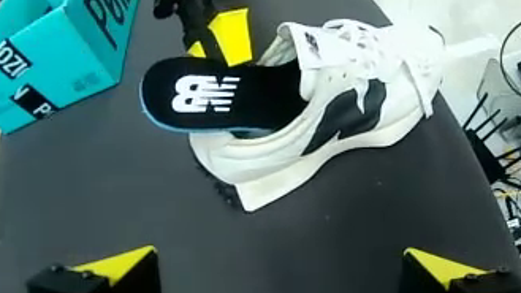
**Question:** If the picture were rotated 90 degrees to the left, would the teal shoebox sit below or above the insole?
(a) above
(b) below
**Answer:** b

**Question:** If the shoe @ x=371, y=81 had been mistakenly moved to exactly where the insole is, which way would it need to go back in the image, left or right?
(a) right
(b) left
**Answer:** a

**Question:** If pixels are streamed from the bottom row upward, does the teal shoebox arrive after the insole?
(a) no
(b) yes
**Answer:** b

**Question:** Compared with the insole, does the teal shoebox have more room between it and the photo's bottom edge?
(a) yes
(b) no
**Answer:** a

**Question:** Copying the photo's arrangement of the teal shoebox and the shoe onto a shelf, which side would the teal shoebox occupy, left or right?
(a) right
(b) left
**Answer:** b

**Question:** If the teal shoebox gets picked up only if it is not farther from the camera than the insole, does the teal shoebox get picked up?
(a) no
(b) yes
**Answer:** a

